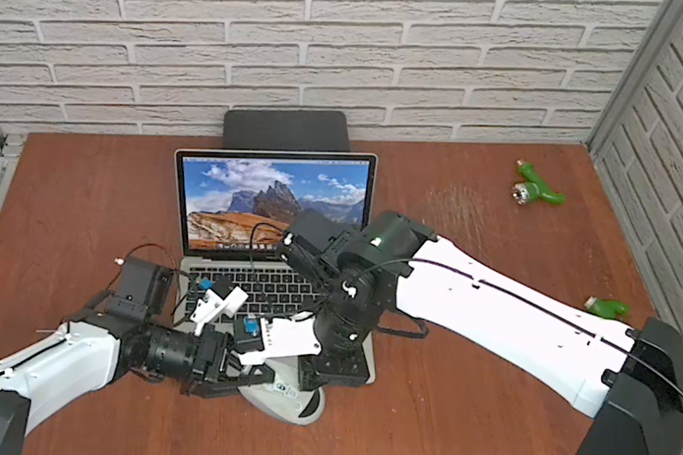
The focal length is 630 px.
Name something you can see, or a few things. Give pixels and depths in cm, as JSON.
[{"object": "black plastic tool case", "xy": [242, 130], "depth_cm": 118.8}, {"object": "green hose nozzle", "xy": [533, 188], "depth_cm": 112.8}]
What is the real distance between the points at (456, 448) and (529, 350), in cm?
43.9
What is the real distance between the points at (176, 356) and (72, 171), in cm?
56.5
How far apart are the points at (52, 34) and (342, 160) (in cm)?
55.0
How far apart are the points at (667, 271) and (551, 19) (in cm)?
46.5
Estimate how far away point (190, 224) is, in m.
1.012
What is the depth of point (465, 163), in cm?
121.6
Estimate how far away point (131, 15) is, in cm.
105.9
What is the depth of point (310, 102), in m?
1.199
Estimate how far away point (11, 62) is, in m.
1.131
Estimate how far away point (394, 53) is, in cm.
111.5
